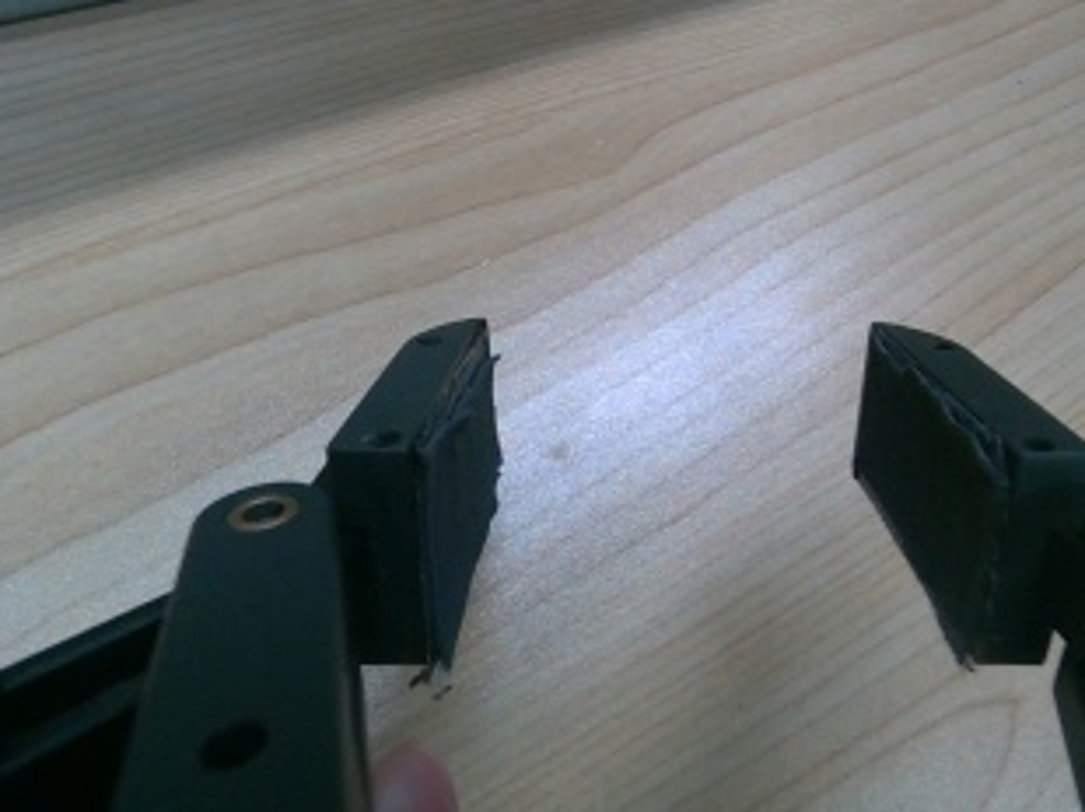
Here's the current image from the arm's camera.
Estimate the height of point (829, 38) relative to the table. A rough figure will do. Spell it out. Zero millimetres.
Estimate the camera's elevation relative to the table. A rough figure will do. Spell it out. One hundred twenty millimetres.
